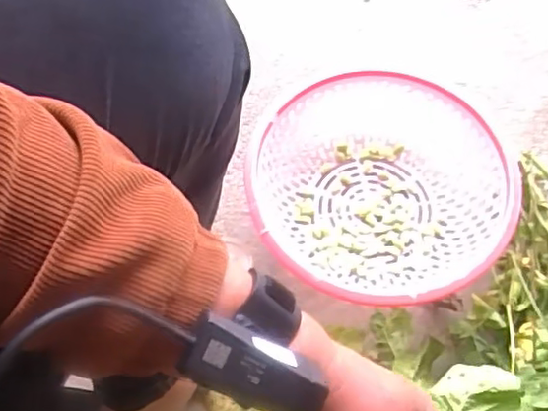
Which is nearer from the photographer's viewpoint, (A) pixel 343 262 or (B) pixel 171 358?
(B) pixel 171 358

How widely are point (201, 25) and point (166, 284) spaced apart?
166 millimetres

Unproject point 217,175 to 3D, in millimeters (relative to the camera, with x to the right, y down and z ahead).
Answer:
(-40, -21, 446)

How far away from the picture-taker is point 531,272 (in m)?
0.651

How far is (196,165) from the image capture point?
0.416m

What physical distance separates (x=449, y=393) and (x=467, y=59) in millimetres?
488

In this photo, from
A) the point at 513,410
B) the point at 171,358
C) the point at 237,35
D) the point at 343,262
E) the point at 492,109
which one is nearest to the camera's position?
the point at 171,358

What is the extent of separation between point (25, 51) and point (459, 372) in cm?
44.1

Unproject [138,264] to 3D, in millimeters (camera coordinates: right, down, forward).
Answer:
(-66, 29, 308)

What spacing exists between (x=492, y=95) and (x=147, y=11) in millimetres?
598

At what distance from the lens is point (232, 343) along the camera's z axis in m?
0.303

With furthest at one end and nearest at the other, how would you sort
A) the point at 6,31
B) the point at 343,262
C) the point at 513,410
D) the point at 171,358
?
the point at 343,262, the point at 513,410, the point at 6,31, the point at 171,358

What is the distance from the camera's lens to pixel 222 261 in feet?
1.129

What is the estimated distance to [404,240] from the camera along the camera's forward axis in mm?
728

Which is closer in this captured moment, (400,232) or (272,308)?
(272,308)

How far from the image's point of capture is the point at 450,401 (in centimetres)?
54.1

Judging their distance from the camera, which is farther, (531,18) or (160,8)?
(531,18)

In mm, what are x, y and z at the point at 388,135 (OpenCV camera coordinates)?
(139, -85, 771)

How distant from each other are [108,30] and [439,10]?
66.1cm

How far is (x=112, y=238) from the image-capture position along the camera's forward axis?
0.306m

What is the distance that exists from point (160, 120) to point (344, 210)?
400 millimetres

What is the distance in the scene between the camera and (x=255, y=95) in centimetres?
83.7

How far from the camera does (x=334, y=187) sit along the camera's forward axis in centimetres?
76.0
